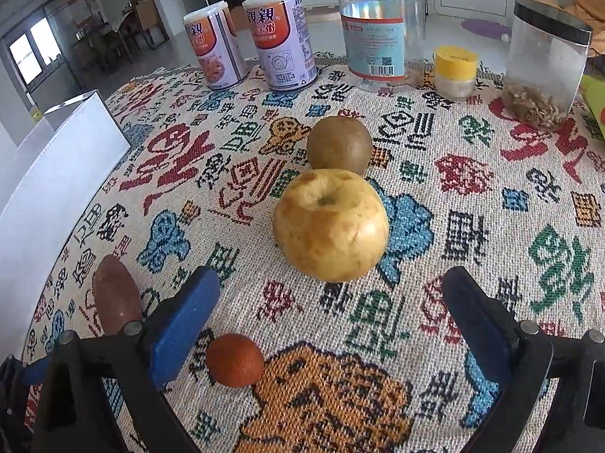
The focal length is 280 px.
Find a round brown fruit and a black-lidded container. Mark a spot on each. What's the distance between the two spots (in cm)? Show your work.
Round brown fruit: pixel (338, 147), depth ≈ 18.7 cm
Black-lidded container: pixel (545, 60), depth ≈ 18.3 cm
Gap in the image plane ≈ 22.2 cm
Depth gap = 18.7 − 18.3 = 0.4 cm
Straight-line distance = √(gap in the image plane² + depth gap²) = √(22.2² + 0.4²) = 22.2 cm
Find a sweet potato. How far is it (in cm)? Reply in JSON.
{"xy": [115, 299], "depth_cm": 13.3}
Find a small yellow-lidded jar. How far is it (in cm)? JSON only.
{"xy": [455, 70], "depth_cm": 23.7}
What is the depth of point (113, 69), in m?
2.971
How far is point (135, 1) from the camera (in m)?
2.398
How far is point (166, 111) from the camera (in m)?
0.348
